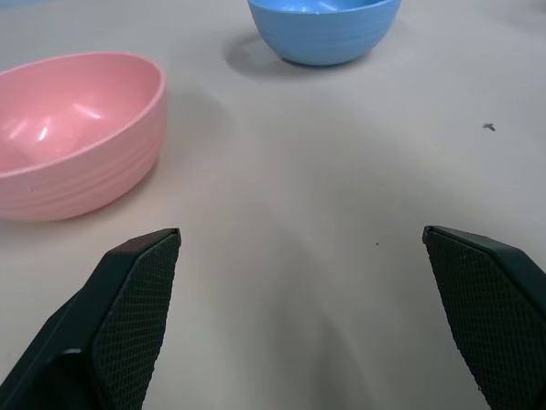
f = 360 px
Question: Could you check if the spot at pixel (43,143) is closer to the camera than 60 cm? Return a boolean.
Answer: true

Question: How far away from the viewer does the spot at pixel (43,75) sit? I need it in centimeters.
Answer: approx. 24.2 cm

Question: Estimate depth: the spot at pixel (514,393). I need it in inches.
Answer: approx. 2.6 in

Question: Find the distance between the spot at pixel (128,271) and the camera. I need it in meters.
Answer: approx. 0.069 m

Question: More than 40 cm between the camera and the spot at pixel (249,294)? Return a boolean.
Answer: false

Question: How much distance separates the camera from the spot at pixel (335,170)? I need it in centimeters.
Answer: approx. 22.0 cm

